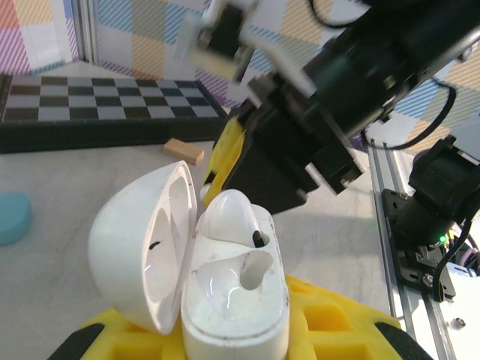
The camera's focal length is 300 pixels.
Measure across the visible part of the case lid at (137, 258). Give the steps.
True size ≈ 3.3 cm
Edge pixels: (124, 315), (159, 169)
Size in the image = √((159 − 124)² + (315 − 169)²) = 150 px
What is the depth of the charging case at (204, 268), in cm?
5.8
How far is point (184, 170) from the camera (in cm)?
8.0
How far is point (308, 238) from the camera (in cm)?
39.5
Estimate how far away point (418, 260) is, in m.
0.38
